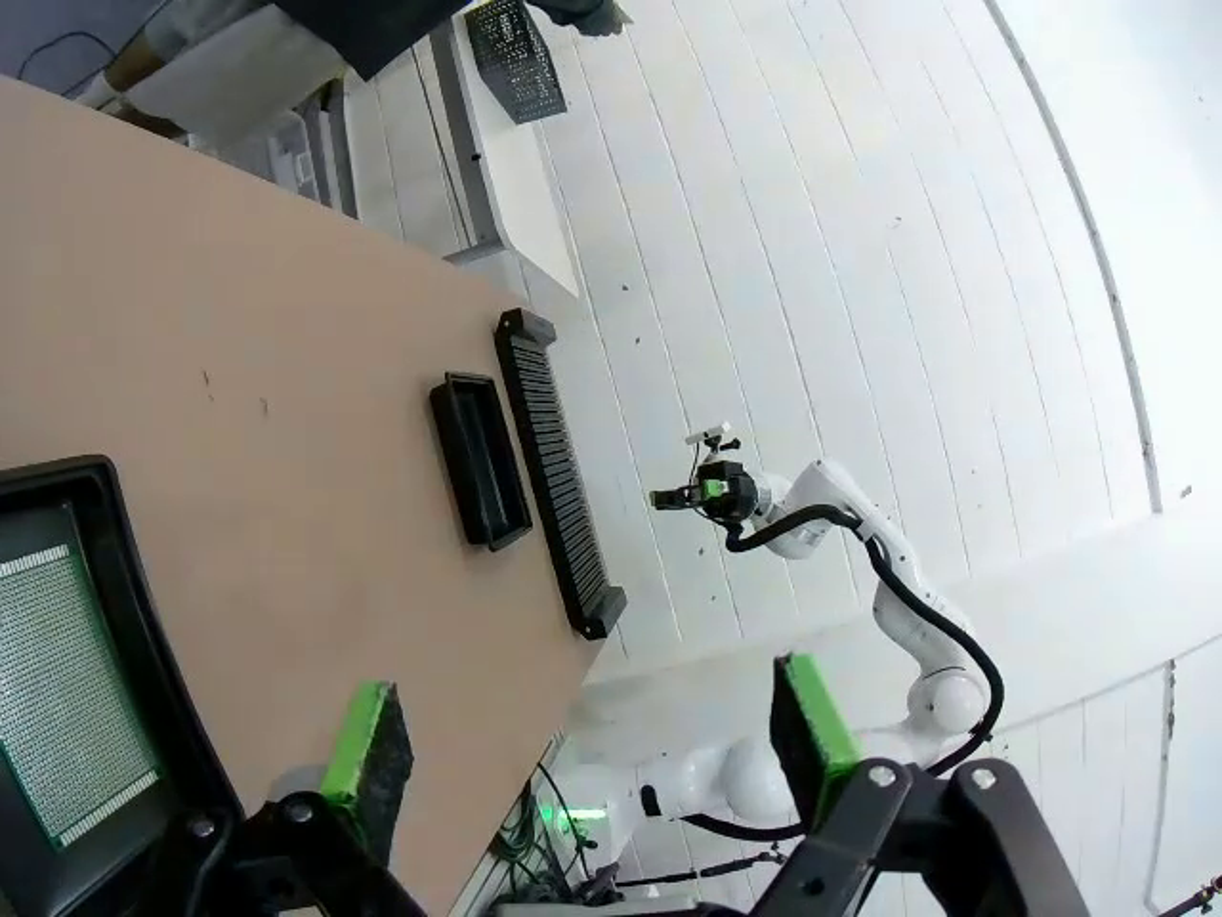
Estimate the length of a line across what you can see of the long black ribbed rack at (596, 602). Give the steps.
Actual span ≈ 47.7 cm
Edge pixels: (517, 310), (603, 637)
Apparent span = √((603 − 517)² + (637 − 310)²) = 338 px
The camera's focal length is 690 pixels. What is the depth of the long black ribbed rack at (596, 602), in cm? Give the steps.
Distance = focal length × actual span ÷ apparent span = 690 × 47.7 ÷ 338 = 97.4 cm
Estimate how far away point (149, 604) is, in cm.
26.0
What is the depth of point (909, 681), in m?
1.974
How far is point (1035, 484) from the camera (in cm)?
192.2
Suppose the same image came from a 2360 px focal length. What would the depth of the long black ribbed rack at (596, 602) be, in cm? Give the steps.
Distance = focal length × actual span ÷ apparent span = 2360 × 47.7 ÷ 338 = 333.1 cm
